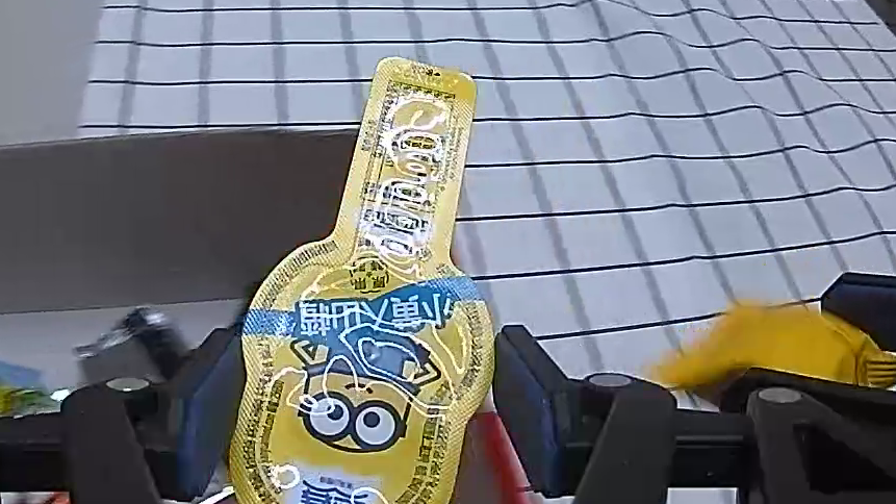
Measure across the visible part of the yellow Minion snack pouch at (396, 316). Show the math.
Real span ≈ 4.9 cm
Edges: (251, 301), (493, 326)
Apparent span = √((493 - 251)² + (326 - 301)²) = 243 px
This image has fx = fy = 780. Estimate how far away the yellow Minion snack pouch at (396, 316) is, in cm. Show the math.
Distance = focal length · real span / apparent span = 780 · 4.9 / 243 = 15.7 cm
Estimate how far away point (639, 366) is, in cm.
36.2
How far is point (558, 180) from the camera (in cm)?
44.4
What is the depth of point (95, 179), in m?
0.298
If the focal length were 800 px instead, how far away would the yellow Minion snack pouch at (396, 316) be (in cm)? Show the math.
Distance = focal length · real span / apparent span = 800 · 4.9 / 243 = 16.1 cm
